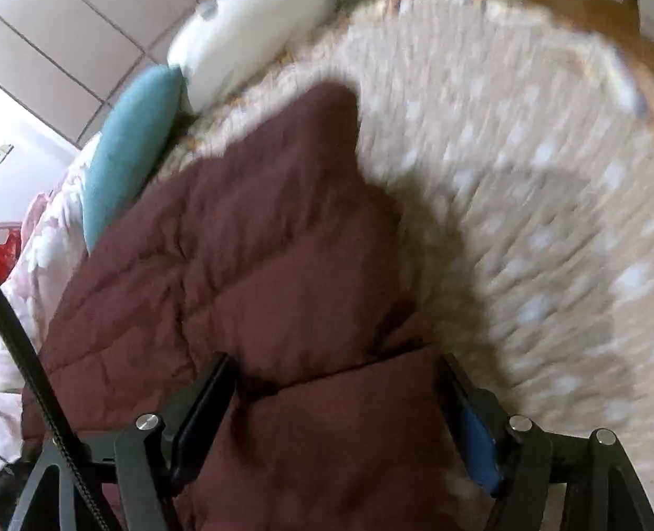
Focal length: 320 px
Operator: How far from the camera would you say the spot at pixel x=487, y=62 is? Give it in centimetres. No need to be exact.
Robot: Maybe 22 centimetres.
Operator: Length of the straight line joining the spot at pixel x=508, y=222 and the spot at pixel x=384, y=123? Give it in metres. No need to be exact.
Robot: Around 0.15 metres, point to point.
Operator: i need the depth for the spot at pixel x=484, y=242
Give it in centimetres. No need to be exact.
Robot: 17 centimetres or so.
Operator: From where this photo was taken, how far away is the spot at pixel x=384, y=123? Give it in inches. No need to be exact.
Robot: Approximately 10 inches.
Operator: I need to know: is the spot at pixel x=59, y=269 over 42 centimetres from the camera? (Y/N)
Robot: Y.
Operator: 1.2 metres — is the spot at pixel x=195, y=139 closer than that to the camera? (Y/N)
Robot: Y.
